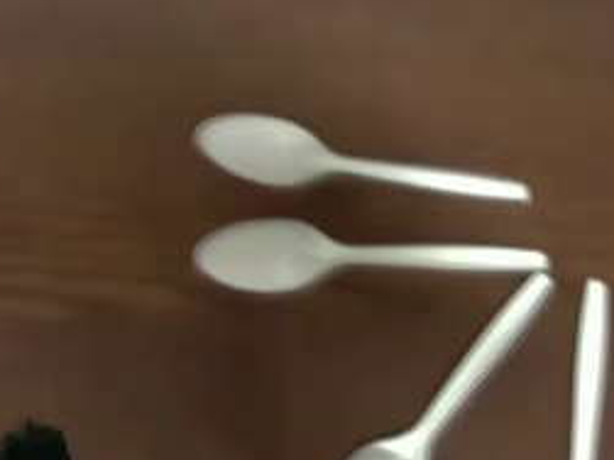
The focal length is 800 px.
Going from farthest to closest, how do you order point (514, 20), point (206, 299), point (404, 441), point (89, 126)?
1. point (514, 20)
2. point (89, 126)
3. point (206, 299)
4. point (404, 441)

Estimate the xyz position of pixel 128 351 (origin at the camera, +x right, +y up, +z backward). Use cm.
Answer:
(-7.7, -5.3, -37.2)

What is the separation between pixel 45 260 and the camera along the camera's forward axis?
39.0 centimetres

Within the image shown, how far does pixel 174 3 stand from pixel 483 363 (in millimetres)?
260

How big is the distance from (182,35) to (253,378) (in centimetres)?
19.5

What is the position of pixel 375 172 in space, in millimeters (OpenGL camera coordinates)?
(36, 30, -408)

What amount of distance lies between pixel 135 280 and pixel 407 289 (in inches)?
4.97

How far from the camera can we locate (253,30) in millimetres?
448

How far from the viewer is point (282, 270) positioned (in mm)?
386

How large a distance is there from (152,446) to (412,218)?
0.16 metres

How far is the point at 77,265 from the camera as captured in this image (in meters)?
0.39

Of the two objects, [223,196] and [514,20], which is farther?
[514,20]

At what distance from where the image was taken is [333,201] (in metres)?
0.40

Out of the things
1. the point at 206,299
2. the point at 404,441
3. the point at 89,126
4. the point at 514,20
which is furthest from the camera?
the point at 514,20

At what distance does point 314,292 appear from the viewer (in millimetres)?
383

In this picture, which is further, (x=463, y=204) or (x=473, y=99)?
(x=473, y=99)

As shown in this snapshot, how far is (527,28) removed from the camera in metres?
0.45

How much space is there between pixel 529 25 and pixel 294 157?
0.552 feet

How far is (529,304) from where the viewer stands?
378 millimetres

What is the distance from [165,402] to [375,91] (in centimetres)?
19.2

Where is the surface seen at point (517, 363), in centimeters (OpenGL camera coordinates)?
(10.0, -6.3, -36.8)

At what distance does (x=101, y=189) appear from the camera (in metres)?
0.41

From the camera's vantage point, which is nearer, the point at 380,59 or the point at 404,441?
the point at 404,441
